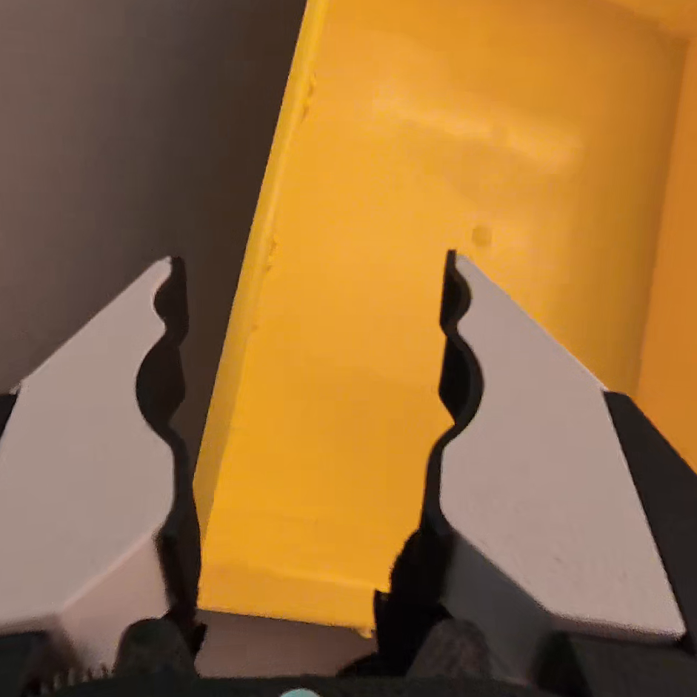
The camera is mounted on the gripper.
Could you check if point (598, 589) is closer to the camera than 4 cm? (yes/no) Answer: No
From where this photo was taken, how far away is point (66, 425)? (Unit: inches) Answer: It's 3.3 in away.
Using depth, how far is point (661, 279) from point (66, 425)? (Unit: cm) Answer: Approximately 27.7 cm.
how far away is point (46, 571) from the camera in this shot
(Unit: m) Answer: Somewhere near 0.067 m.
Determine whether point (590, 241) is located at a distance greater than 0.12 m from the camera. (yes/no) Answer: Yes
